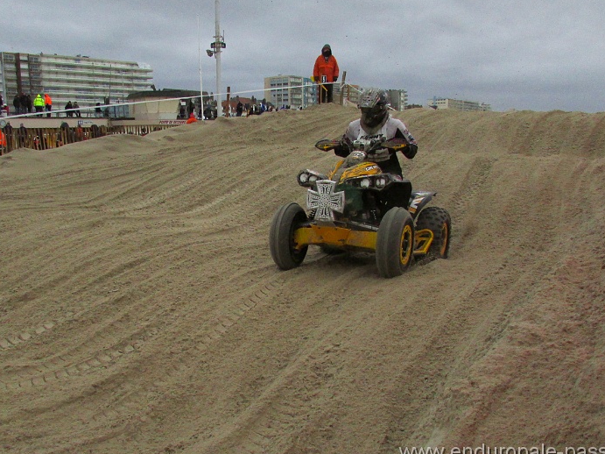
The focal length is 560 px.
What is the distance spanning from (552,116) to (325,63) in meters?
7.15

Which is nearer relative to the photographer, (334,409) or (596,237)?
(334,409)

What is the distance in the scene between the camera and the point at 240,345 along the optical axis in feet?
14.9

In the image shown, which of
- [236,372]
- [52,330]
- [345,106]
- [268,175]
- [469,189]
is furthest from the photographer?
[345,106]

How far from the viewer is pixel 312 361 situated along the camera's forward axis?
4.11 meters

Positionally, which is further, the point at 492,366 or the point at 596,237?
the point at 596,237

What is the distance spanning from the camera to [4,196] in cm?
919

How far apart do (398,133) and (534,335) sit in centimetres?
321

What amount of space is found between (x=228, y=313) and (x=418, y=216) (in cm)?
259

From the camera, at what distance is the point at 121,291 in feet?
18.7

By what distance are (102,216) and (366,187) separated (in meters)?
4.61

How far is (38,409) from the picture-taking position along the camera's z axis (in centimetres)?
371

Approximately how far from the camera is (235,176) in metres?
10.4

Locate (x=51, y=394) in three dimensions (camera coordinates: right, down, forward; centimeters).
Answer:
(-182, 122, 392)

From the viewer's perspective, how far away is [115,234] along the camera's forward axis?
24.5 feet

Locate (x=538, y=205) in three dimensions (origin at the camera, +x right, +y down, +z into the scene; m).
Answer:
(2.99, -0.27, 7.47)

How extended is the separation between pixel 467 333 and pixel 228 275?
2765mm

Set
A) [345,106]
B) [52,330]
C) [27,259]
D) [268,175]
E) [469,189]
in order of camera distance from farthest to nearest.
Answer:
[345,106]
[268,175]
[469,189]
[27,259]
[52,330]

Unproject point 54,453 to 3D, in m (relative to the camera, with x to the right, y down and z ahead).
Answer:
(-1.50, 1.37, 3.28)

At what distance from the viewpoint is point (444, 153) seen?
1042 cm

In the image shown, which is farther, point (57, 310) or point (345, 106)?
point (345, 106)

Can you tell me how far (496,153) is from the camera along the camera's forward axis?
10658 millimetres

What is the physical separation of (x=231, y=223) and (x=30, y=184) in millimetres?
4391
